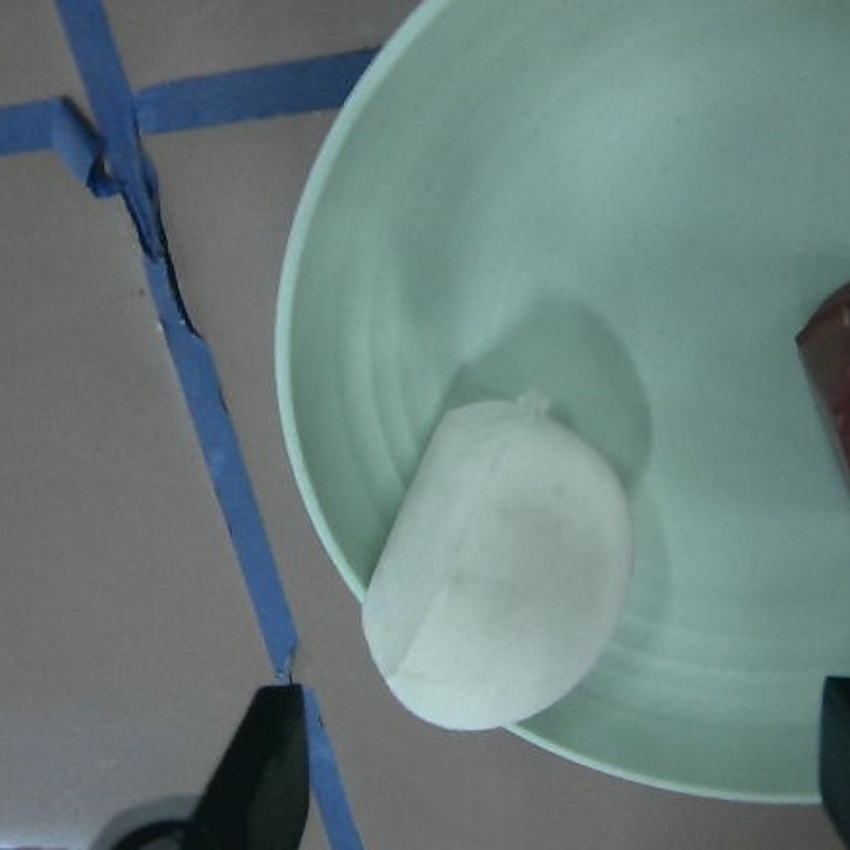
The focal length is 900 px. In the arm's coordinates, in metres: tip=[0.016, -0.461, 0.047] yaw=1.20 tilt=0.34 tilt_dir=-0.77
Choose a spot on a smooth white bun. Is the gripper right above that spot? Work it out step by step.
Smooth white bun: at (503, 572)
Going straight down, the gripper lands at: (562, 662)
Gap right in the image ≈ -0.012 m
Gap up in the image ≈ 0.019 m
Image right, in the arm's axes = (cos(yaw), sin(yaw)) = (cos(1.20), sin(1.20)) = (0.362, 0.932)
Image up, in the arm's axes = (-sin(yaw), cos(yaw)) = (-0.932, 0.362)
Move = gap right · image right + gap up · image up = -0.012 · (0.362, 0.932) + 0.019 · (-0.932, 0.362) = (-0.022, -0.004) m
New position = tip + move = (0.016, -0.461) + (-0.022, -0.004) = (-0.006, -0.465) m
Distance to move = √((-0.022)² + (-0.004)²) = 0.022 m
Lined up (within 0.02 m)? 0.022 ≥ 0.02, so no
